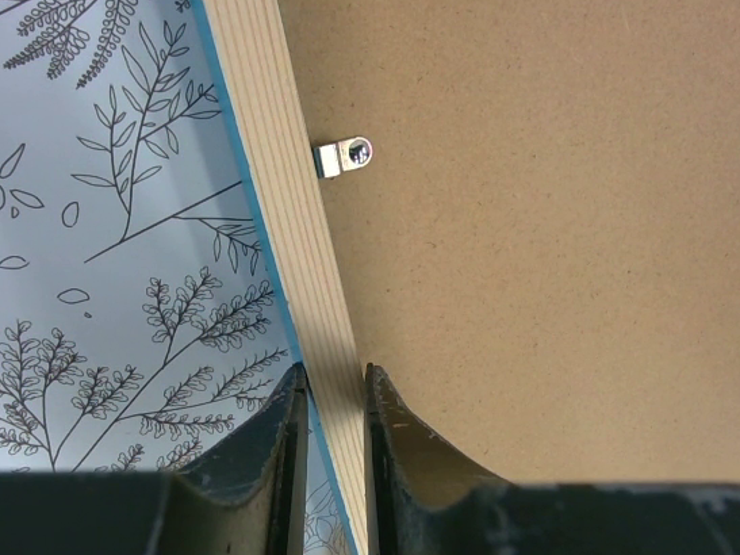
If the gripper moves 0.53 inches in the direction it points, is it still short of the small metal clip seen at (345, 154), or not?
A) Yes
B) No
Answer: A
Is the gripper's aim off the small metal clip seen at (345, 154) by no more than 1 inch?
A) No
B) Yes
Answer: A
